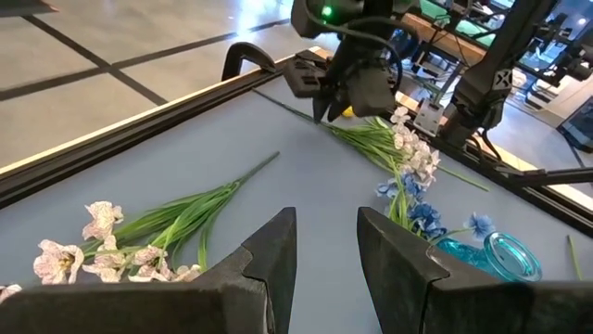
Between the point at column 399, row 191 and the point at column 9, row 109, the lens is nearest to the point at column 399, row 191.
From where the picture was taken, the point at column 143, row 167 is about three hundred forty-two millimetres away.
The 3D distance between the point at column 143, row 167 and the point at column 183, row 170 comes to forty-four millimetres.
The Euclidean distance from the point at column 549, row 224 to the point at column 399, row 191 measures three hundred seventy-four millimetres.
